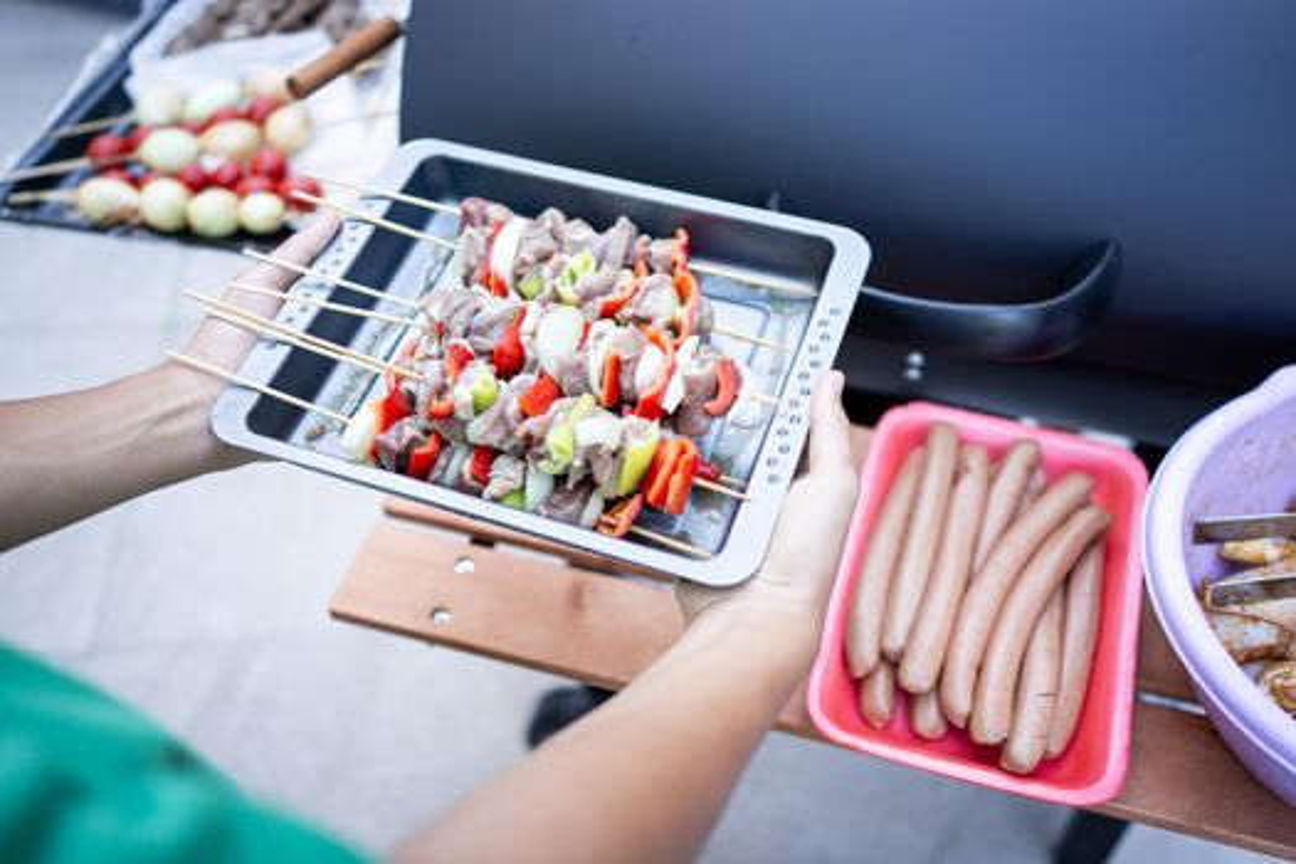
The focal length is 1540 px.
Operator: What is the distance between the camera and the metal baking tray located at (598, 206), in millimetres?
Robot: Approx. 966 millimetres
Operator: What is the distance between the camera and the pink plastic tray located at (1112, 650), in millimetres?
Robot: Approx. 901 millimetres
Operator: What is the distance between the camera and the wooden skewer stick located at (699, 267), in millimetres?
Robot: Approx. 947 millimetres
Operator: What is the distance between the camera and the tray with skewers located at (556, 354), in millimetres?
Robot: Approx. 896 millimetres
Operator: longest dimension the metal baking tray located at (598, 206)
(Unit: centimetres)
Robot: Approx. 33.7 centimetres
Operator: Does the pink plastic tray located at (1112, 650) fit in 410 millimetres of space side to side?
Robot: Yes
